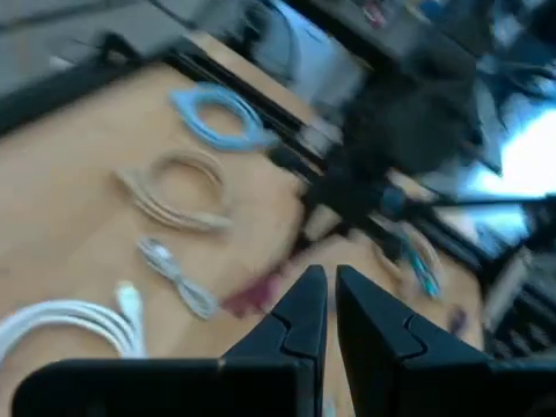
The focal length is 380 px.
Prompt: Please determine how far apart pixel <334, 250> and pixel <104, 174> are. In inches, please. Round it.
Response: That's roughly 14 inches.

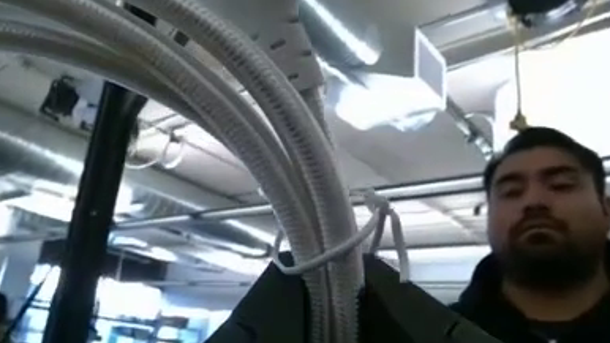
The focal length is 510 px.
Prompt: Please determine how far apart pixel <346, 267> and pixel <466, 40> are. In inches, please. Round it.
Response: That's roughly 131 inches.

